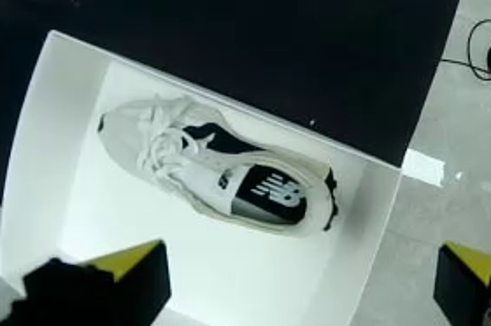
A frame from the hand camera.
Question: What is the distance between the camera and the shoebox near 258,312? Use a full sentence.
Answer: The shoebox near 258,312 lies at roughly 44.2 cm from the camera.

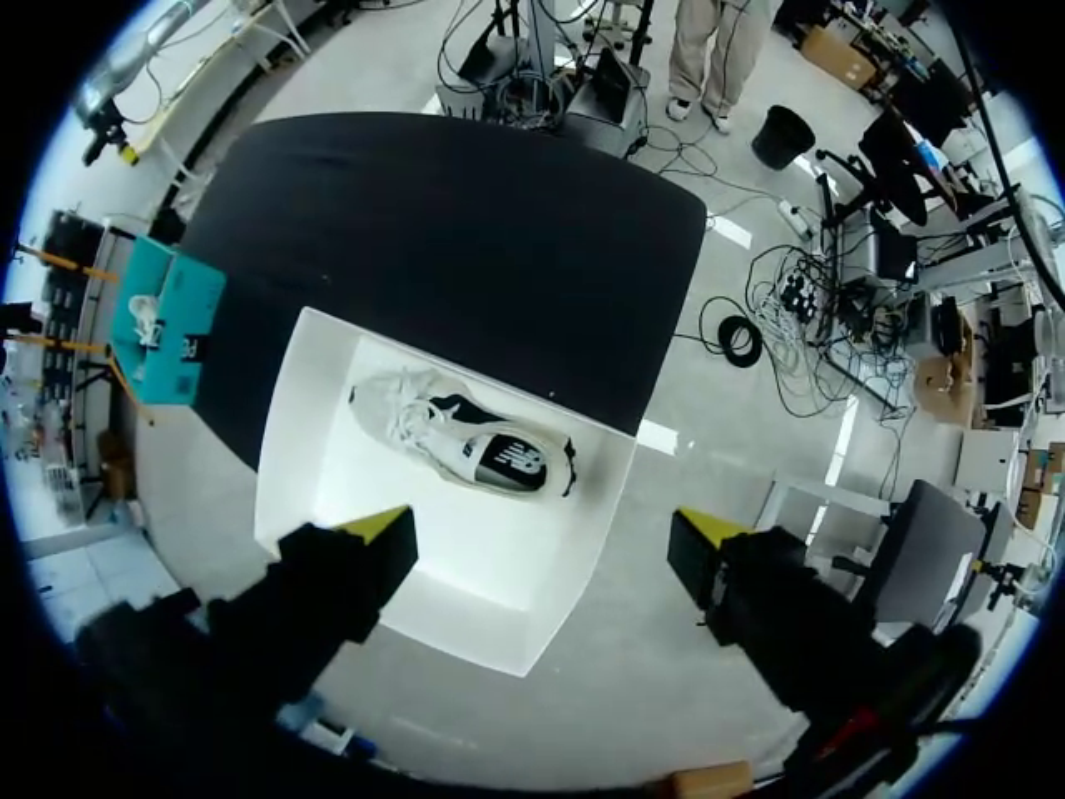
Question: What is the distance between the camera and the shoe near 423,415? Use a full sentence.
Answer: The shoe near 423,415 lies at roughly 37.2 cm from the camera.

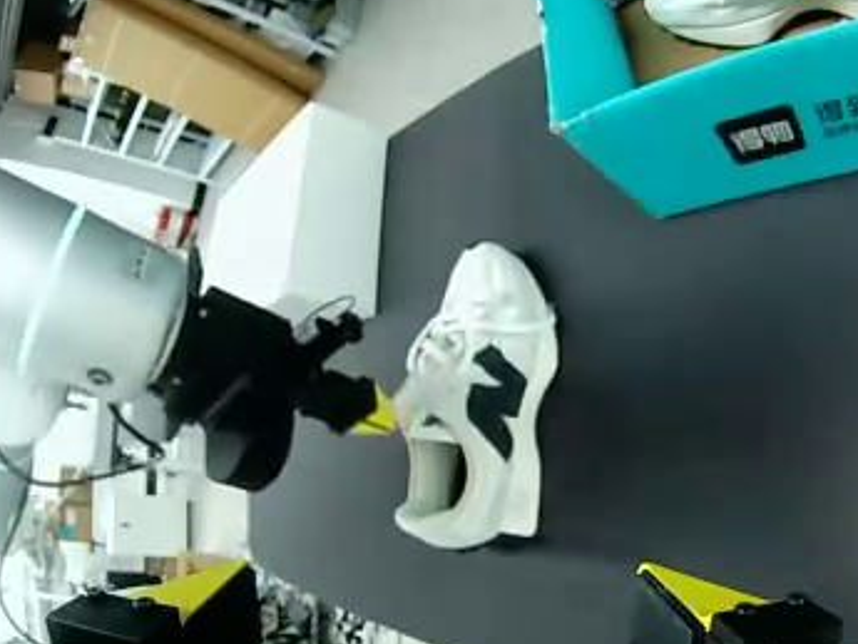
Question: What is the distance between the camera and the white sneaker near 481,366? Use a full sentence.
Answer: The white sneaker near 481,366 lies at roughly 45.3 cm from the camera.

